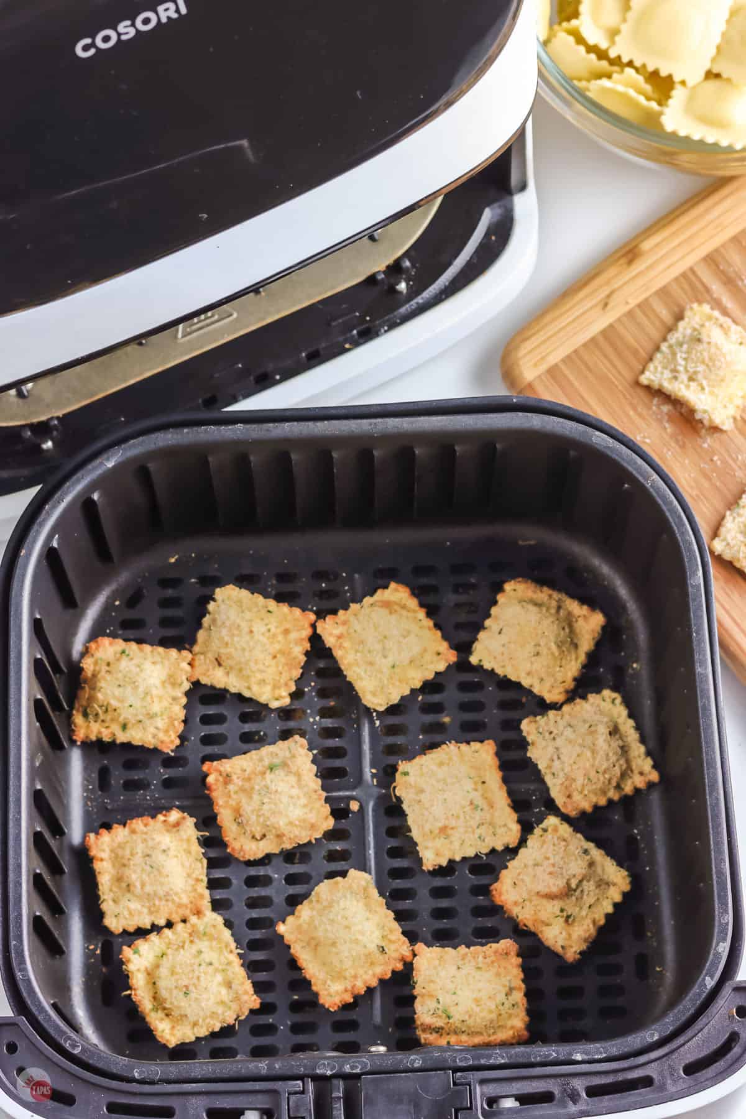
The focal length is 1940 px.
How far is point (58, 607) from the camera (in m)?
0.728
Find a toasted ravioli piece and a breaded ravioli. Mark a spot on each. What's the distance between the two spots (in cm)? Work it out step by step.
Toasted ravioli piece: at (561, 888), depth ≈ 71.3 cm
Breaded ravioli: at (345, 939), depth ≈ 70.3 cm
Gap across the image ≈ 8.1 cm
Depth gap = 71.3 - 70.3 = 1.0 cm
Distance = sqrt(gap across the image^2 + depth gap^2) = sqrt(8.1^2 + 1.0^2) = 8.2 cm
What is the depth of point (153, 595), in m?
0.758
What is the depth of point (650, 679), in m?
0.744
